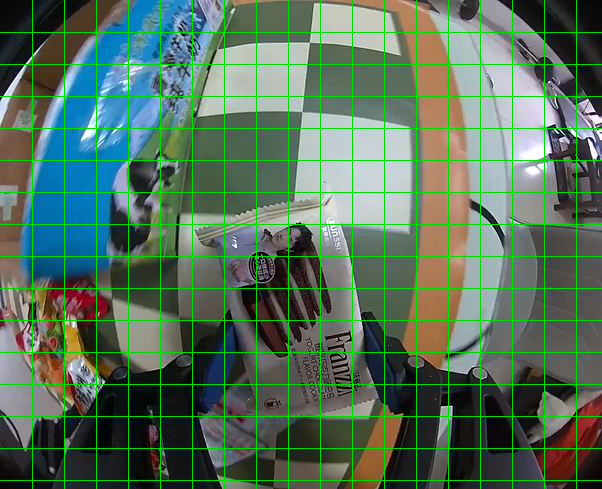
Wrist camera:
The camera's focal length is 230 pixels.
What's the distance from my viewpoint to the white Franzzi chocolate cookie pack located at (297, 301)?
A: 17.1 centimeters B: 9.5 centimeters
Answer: B
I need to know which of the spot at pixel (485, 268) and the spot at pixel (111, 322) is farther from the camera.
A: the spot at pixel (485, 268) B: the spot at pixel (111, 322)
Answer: B
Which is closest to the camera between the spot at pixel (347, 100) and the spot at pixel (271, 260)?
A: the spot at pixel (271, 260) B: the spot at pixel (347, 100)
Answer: A
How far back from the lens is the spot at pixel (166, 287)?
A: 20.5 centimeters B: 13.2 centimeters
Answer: B
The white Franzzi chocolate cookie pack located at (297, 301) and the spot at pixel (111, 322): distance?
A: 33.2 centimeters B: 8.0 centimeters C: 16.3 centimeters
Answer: C
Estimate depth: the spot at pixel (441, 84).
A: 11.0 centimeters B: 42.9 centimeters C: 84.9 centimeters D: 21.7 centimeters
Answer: A
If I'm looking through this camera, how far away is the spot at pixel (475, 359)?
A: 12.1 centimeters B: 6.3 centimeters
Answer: A
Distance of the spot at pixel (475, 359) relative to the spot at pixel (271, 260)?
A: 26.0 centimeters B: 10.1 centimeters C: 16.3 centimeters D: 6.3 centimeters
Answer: C
